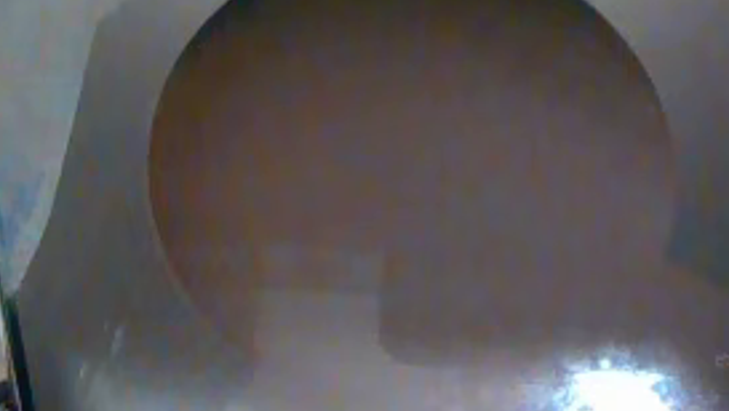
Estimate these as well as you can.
Question: Please report the distance between the lens and the surface at (356, 38).
Answer: 0.072 m

Question: Please report the distance between the lens and the surface at (503, 182).
Answer: 0.076 m

Question: Please report the distance between the lens and the surface at (100, 110).
Answer: 0.076 m

Question: Please report the distance between the lens and the surface at (671, 212).
Answer: 0.076 m

Question: Please report the distance between the lens and the surface at (124, 265).
Answer: 0.081 m

